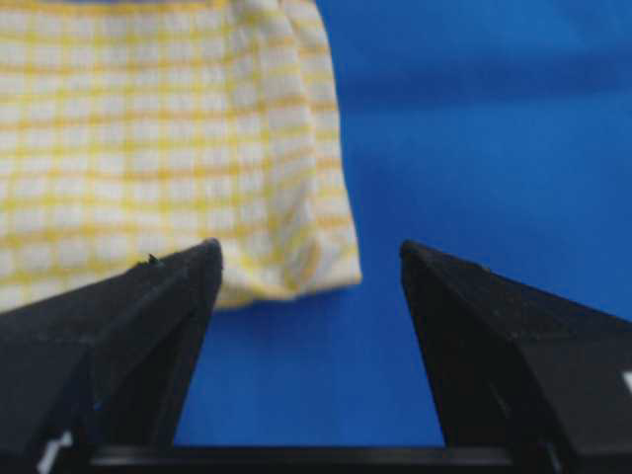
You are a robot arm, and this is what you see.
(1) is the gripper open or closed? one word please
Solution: open
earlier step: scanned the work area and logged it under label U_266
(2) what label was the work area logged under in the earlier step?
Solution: U_266
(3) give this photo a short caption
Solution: checked cloth on a blue surface
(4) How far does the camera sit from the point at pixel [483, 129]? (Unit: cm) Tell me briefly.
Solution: Somewhere near 27.4 cm.
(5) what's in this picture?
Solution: a yellow and white checked cloth lies on a blue surface, with two dark gripper fingers reaching in from the bottom of the view.
